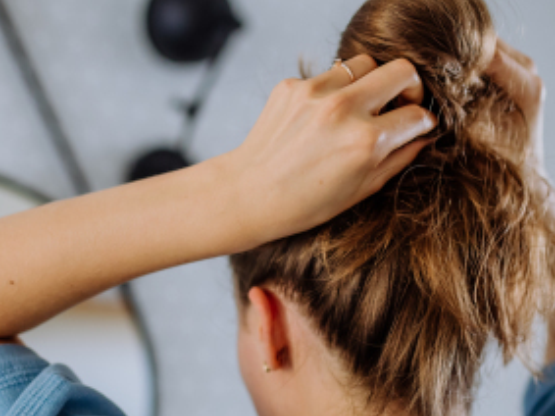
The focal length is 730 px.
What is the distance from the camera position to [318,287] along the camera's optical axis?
19.9 inches

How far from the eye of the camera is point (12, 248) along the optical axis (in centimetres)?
45

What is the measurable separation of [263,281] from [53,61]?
0.83 m

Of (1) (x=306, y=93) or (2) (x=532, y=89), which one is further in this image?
(2) (x=532, y=89)

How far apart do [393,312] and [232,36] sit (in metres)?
0.97

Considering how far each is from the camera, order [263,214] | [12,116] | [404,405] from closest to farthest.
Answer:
[263,214]
[404,405]
[12,116]

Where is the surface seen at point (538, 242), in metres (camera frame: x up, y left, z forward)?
(-0.02, -0.18, 0.50)

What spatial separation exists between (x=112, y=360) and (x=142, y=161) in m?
0.33

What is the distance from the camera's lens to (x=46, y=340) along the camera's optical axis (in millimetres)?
1091

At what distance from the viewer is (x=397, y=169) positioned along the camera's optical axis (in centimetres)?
46

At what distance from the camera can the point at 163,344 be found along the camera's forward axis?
1237mm

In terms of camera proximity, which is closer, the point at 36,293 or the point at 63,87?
the point at 36,293

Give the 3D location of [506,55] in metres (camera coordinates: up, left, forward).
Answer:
(0.11, -0.17, 0.56)

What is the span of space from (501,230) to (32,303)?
305mm

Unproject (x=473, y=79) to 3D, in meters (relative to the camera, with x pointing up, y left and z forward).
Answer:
(0.09, -0.13, 0.52)

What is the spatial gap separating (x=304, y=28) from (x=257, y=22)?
11cm

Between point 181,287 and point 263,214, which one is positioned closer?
point 263,214

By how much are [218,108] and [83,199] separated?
0.93 meters

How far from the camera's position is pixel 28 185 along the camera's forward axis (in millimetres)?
1154

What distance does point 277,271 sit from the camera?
0.53m

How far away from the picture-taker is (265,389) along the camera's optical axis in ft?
1.85

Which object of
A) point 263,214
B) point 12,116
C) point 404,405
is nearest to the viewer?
point 263,214

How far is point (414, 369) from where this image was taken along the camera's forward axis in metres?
0.50
